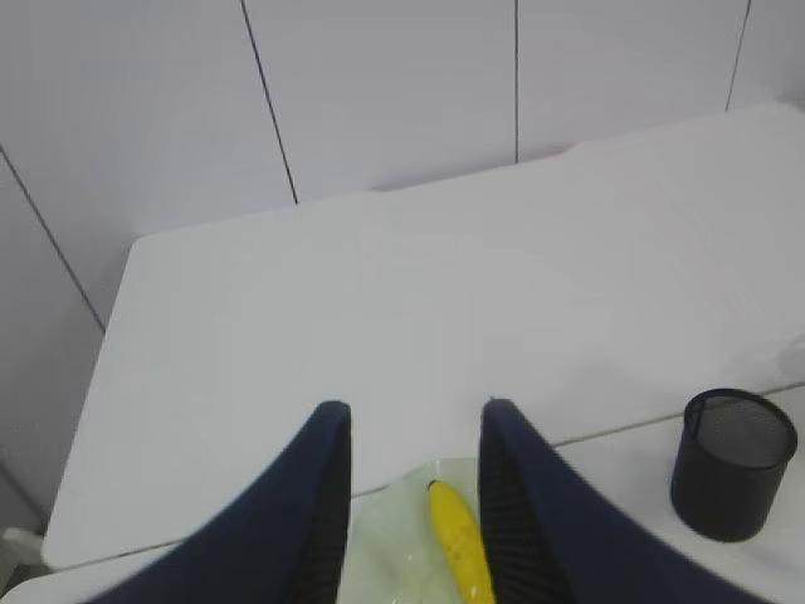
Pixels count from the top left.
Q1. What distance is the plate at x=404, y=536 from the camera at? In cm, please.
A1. 54.4 cm

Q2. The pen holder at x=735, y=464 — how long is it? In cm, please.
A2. 12.7 cm

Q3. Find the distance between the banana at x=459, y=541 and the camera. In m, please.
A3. 0.516 m

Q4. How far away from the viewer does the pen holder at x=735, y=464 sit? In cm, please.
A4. 47.3 cm

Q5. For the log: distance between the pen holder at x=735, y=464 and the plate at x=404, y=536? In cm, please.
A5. 27.4 cm

